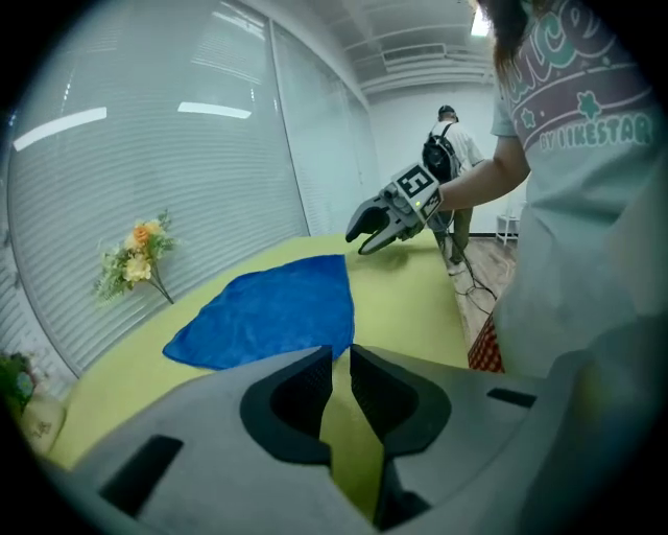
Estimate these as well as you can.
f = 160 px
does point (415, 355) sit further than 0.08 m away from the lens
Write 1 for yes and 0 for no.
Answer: 1
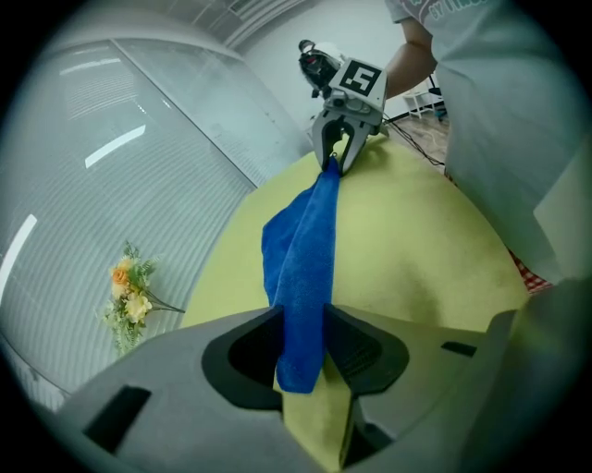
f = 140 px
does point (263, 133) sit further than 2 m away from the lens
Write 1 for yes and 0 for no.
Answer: 0
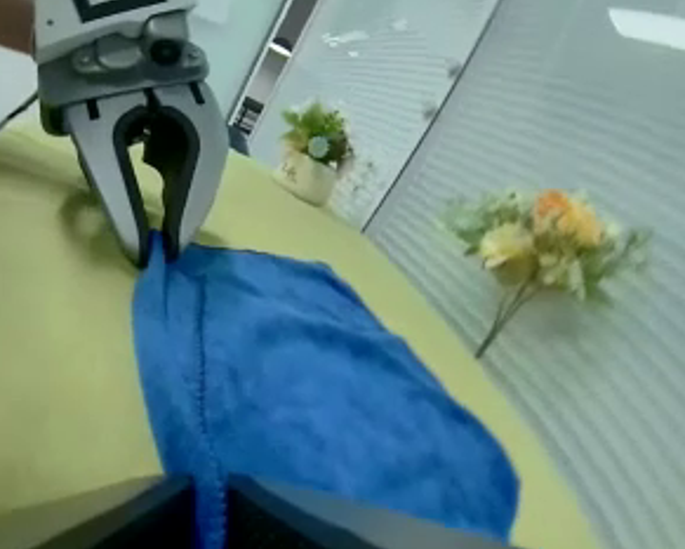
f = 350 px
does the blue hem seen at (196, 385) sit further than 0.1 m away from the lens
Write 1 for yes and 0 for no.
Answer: 1
